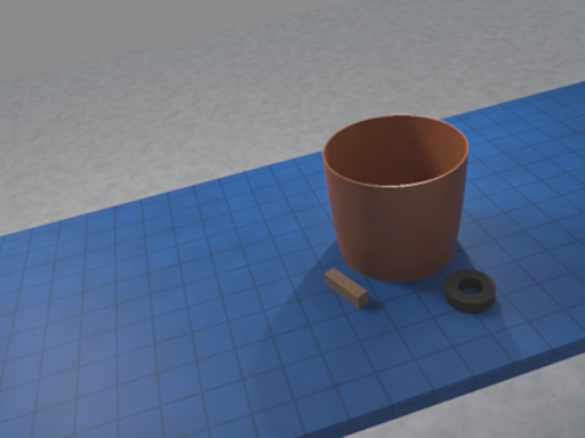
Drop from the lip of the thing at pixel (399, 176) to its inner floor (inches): 6
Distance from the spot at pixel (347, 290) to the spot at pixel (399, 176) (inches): 9
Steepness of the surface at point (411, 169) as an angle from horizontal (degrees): 87
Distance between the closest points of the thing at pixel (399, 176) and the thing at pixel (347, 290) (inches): 1
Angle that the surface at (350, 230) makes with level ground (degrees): 87
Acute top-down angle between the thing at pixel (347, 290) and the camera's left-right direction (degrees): 52
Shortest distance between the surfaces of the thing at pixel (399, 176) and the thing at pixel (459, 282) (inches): 1
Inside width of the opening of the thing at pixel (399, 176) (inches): 7
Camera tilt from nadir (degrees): 54
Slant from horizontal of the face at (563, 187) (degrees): 0
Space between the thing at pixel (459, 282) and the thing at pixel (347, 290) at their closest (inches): 4
